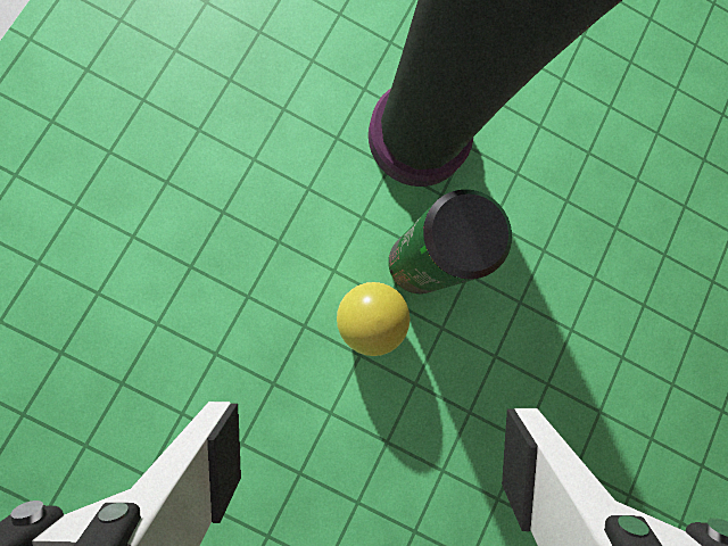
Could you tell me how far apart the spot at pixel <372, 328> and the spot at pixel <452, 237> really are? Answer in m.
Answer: 0.100 metres
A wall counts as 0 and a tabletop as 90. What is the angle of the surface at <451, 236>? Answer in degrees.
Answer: 90°
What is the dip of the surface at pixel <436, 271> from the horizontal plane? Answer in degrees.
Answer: 89°
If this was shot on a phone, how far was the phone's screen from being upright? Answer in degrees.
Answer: 81°
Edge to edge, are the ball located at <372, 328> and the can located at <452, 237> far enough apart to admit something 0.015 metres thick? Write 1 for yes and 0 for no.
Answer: 0
